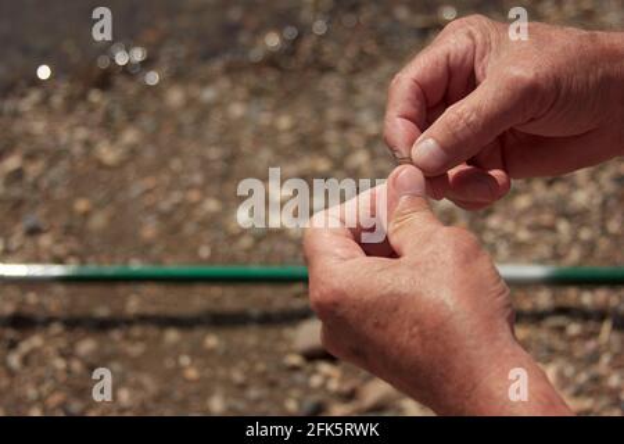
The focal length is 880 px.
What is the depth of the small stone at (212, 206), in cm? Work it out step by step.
Endpoints: (201, 205), (221, 205)
Physical size ~ 6.1 cm
Size in the image = 221 - 201 = 20 px
Distance = focal length * physical size / size in the image = 880 * 6.1 / 20 = 268.4 cm
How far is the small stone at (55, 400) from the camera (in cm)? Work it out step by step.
Endpoints: (46, 405), (65, 393)
Physical size ~ 5.5 cm
Size in the image = sqrt((65 - 46)**2 + (405 - 393)**2) = 22 px
Distance = focal length * physical size / size in the image = 880 * 5.5 / 22 = 220.0 cm
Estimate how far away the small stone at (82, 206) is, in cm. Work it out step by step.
Endpoints: (72, 206), (92, 206)
Physical size ~ 5.8 cm
Size in the image = 92 - 72 = 20 px
Distance = focal length * physical size / size in the image = 880 * 5.8 / 20 = 255.2 cm
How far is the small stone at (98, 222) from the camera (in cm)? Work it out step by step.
Endpoints: (88, 221), (109, 221)
Physical size ~ 6.2 cm
Size in the image = 109 - 88 = 21 px
Distance = focal length * physical size / size in the image = 880 * 6.2 / 21 = 259.8 cm
